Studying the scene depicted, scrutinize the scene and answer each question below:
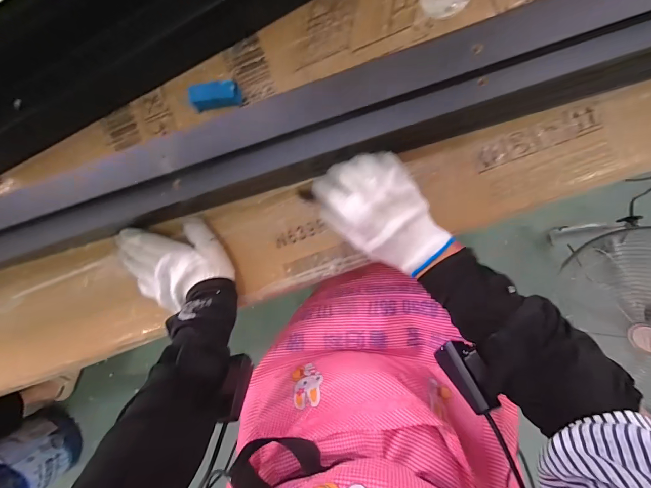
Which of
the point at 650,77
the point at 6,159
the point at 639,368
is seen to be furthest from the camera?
the point at 639,368

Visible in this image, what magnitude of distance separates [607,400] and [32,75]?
0.629 metres

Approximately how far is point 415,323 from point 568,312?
33.15 inches

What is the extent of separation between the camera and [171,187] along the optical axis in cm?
36.0

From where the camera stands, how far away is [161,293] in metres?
0.404

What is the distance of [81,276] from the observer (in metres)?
0.477

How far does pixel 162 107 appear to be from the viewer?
44.1cm

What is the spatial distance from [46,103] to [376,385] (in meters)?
0.515

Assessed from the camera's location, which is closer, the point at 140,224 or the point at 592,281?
the point at 140,224

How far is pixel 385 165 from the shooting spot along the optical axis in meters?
0.350

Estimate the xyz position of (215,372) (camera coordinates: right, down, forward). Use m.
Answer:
(-0.112, 0.131, 0.342)

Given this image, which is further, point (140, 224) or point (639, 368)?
point (639, 368)

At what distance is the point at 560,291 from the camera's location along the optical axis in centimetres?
104.1

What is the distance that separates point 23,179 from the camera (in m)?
0.457

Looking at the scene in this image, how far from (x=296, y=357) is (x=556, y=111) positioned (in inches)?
16.80

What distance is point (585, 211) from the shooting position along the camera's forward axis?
110.0 centimetres

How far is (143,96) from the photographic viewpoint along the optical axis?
0.442m

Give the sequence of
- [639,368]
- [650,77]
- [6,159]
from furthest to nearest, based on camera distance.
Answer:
[639,368], [6,159], [650,77]

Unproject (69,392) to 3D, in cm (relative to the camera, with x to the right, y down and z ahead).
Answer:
(-94.2, 54.7, 123.6)

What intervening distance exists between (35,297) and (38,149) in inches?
8.09

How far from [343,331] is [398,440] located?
14.3 cm

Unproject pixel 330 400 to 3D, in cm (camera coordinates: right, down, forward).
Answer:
(0.5, 17.7, 38.0)

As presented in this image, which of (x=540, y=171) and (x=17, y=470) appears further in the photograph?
(x=17, y=470)
